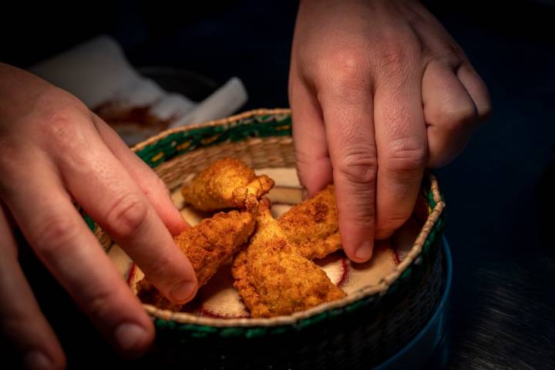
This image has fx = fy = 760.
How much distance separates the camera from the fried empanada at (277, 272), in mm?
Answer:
Roughly 349 millimeters.
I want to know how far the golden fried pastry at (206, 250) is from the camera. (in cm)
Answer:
It's roughly 35.3 centimeters from the lens.
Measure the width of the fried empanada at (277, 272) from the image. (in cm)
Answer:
The fried empanada at (277, 272): about 4.1 centimeters.
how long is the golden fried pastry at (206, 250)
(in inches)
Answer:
It measures roughly 2.6 inches.
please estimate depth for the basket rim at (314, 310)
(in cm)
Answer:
It's 29.5 centimeters away.
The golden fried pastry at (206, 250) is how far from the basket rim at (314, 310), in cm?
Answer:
They're about 7.7 centimeters apart.
